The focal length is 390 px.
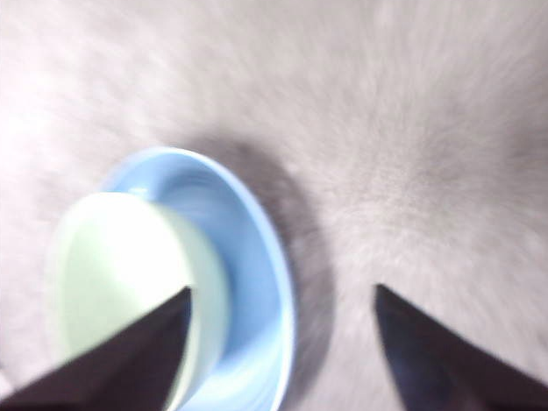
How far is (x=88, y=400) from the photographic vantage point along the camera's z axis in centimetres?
6.9

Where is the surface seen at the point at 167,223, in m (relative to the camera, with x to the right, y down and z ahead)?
(-0.055, 0.010, 0.206)

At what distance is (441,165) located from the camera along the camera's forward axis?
0.587 ft

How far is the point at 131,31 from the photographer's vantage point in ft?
1.030

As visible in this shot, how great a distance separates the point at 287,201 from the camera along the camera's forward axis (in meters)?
0.227

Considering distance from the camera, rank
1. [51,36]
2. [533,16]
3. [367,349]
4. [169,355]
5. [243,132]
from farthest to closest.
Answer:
[51,36]
[243,132]
[367,349]
[533,16]
[169,355]

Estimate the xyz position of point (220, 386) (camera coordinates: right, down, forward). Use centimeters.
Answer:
(-3.3, 11.4, 25.1)

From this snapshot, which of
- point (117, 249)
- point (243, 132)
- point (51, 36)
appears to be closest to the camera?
point (243, 132)

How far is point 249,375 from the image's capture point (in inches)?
9.41

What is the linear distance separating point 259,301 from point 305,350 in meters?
0.038

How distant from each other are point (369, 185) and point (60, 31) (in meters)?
0.345

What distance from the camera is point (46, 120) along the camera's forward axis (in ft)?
1.299

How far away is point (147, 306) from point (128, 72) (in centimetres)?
18.3

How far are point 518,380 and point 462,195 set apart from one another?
0.116m

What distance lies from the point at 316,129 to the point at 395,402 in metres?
0.145

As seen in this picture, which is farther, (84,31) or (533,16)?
(84,31)

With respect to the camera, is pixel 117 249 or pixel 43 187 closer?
pixel 117 249

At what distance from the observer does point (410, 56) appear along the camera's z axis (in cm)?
18.7

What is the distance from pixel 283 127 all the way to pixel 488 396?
0.600 ft

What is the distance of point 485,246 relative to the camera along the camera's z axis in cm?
16.9

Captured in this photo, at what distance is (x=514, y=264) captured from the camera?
0.163 m

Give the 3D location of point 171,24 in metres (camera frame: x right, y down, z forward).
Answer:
(-0.074, -0.130, 0.286)

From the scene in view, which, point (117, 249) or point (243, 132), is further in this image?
point (117, 249)
